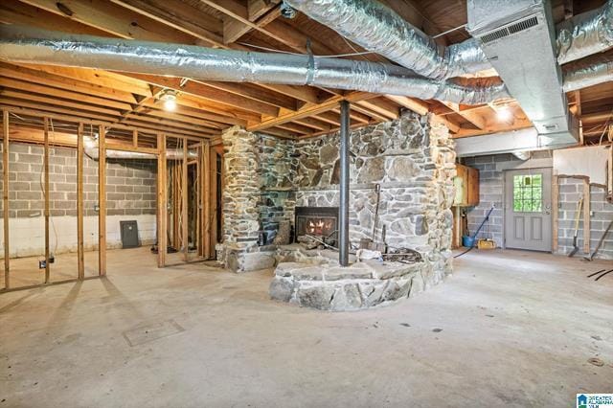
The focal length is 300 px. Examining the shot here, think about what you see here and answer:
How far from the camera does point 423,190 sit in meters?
3.96

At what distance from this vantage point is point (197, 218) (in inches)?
243

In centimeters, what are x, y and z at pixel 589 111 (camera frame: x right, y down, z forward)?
(426, -139, 446)

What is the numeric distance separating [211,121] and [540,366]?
4.84 m

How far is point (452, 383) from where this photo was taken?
189cm

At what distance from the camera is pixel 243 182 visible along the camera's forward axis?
16.4ft

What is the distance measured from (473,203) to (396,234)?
4190mm

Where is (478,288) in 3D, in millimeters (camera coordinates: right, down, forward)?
(2280, 1124, 3938)

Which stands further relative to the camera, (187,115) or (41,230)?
(41,230)

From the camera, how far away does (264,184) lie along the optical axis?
5.34m

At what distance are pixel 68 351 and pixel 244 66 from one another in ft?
8.45

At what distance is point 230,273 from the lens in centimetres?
476

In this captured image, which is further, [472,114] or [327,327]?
[472,114]

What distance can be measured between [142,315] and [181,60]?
2.44 metres

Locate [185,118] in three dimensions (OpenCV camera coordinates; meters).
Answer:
(-1.81, -1.28, 4.43)

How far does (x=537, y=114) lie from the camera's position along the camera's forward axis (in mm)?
3078

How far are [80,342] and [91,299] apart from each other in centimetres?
127

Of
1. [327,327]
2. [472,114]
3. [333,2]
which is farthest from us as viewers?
[472,114]

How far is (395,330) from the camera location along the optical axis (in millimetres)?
2648

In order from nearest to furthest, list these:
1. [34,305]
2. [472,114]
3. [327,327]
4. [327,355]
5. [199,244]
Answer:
[327,355], [327,327], [34,305], [472,114], [199,244]

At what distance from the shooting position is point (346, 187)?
3.51 m

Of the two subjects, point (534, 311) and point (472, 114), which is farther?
point (472, 114)

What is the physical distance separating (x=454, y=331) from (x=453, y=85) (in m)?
2.23
